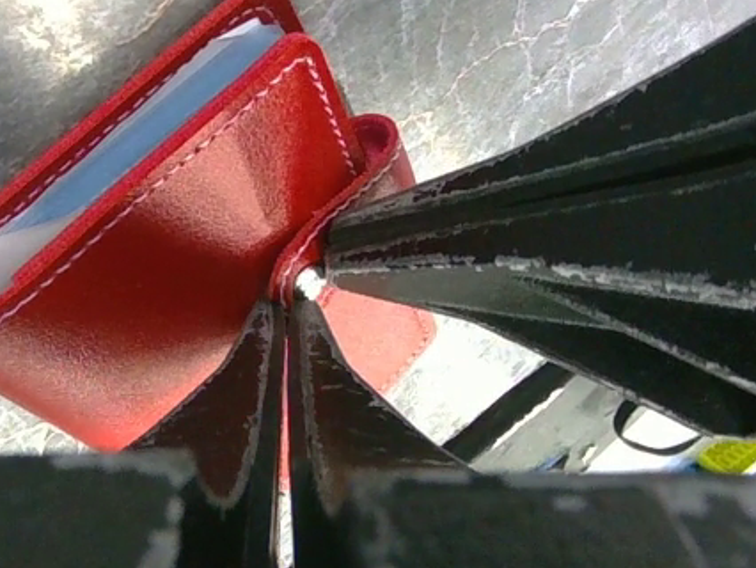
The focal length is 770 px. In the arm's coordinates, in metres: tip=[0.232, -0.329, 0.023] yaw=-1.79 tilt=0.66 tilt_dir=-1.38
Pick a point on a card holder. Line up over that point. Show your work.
Card holder: at (103, 336)
Spot straight below the gripper: (237, 267)
Gap right in the image ≈ -0.036 m
Gap up in the image ≈ 0.015 m, ignoring height (the point only appears below the landing spot because of the viewpoint)
Image right, in the arm's axes = (cos(yaw), sin(yaw)) = (cos(-1.79), sin(-1.79)) = (-0.217, -0.976)
Image up, in the arm's axes = (-sin(yaw), cos(yaw)) = (0.976, -0.217)
Move = gap right * image right + gap up * image up = -0.036 * (-0.217, -0.976) + 0.015 * (0.976, -0.217) = (0.022, 0.032) m
Goal = tip + move = (0.232, -0.329) + (0.022, 0.032) = (0.254, -0.297) m
Length of the move = sqrt(0.022^2 + 0.032^2) = 0.039 m
Lined up before moving (within 0.02 m)? 0.039 >= 0.02, so no
